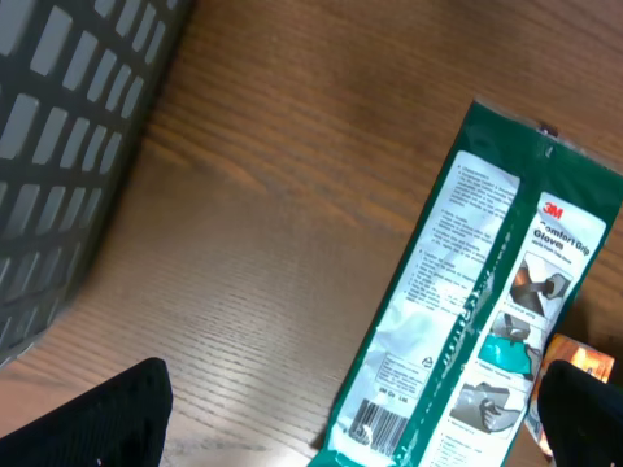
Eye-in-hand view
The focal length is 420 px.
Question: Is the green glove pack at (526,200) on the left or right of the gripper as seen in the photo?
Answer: Right.

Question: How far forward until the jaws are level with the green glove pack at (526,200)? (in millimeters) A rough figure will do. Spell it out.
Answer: Two hundred twenty-one millimetres.

